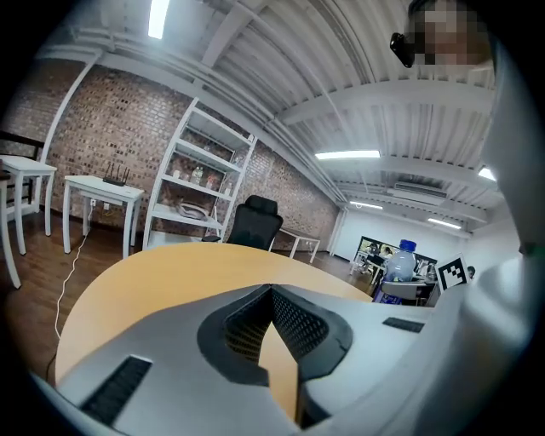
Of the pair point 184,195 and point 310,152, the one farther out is point 310,152.
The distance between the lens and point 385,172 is 2.55 meters.
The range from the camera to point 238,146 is 1.82 meters.
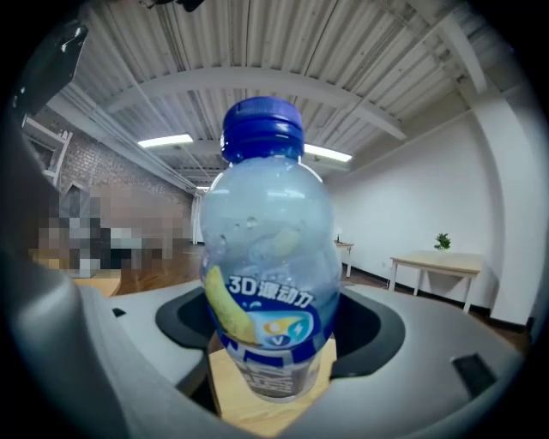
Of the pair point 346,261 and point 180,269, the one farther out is point 346,261.
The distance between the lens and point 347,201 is 3.33 meters.
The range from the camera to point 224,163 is 3.72 meters.
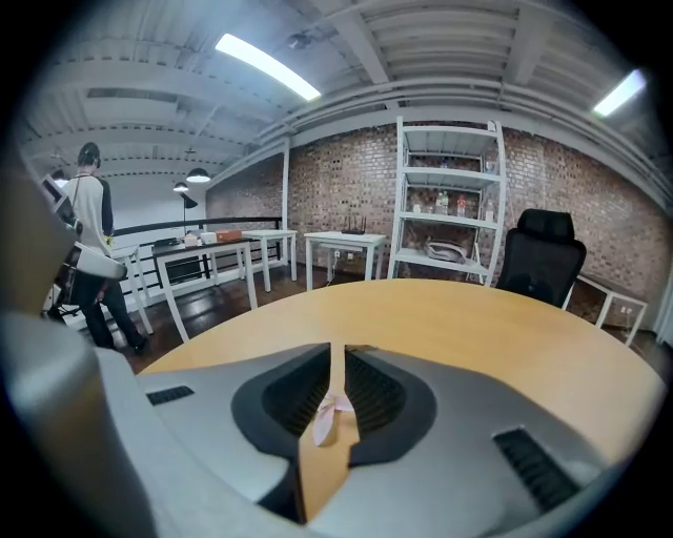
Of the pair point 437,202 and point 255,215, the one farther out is point 255,215.
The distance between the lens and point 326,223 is 2.55 meters.
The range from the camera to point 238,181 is 3.78 meters.
